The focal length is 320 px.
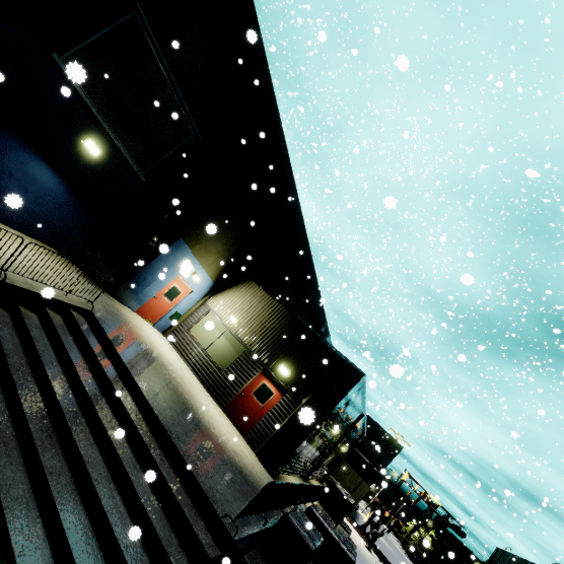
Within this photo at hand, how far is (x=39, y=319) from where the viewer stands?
7.43m

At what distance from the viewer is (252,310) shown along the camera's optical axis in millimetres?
15392

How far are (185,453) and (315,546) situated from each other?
390 centimetres

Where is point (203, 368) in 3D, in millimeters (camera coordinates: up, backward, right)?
(-3923, -14306, -3572)

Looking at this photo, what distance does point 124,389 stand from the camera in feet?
22.9

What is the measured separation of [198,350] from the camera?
14852mm

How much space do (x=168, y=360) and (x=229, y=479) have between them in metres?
5.81

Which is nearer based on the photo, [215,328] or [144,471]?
[144,471]

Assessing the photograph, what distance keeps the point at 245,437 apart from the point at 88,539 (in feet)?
28.5

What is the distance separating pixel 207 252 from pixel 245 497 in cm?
1011

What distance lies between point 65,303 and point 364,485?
4115 centimetres

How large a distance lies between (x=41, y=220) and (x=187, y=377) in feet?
23.7

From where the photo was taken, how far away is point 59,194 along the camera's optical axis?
9667 millimetres

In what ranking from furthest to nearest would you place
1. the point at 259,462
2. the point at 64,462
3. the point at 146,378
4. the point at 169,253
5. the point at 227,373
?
the point at 227,373, the point at 169,253, the point at 259,462, the point at 146,378, the point at 64,462

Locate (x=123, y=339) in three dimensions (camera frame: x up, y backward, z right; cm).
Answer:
(-164, -896, -452)

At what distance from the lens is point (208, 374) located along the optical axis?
1410 cm

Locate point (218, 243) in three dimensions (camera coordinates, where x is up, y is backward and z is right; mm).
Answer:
(1723, -14981, -2989)

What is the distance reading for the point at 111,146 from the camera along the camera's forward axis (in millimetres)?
9985

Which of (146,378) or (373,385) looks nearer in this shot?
(373,385)

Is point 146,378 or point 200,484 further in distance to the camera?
point 146,378

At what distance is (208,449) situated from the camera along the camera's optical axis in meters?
7.72

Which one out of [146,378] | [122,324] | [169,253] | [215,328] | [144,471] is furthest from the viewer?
[215,328]

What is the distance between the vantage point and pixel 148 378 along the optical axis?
808 cm
